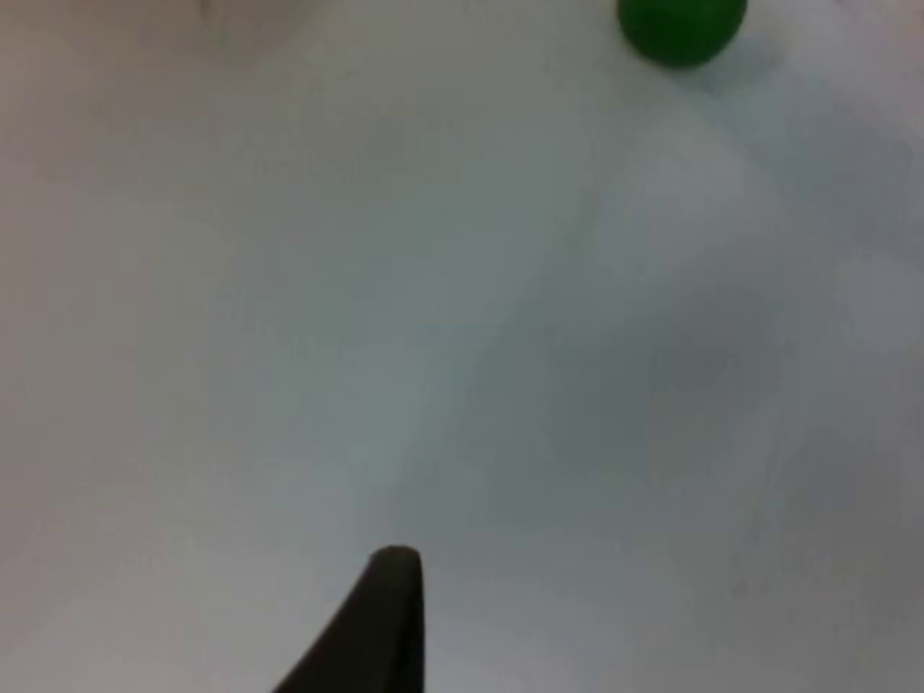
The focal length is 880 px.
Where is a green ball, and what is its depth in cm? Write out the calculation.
Location: (679, 35)
Edges: (625, 34), (734, 34)
Apparent size = 734 − 625 = 109 px
Actual size ≈ 3.5 cm
Distance from the camera = focal length × actual size ÷ apparent size = 880 × 3.5 ÷ 109 = 28.3 cm
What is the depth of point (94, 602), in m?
0.269
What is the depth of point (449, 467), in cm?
27.9
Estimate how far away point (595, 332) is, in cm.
29.1
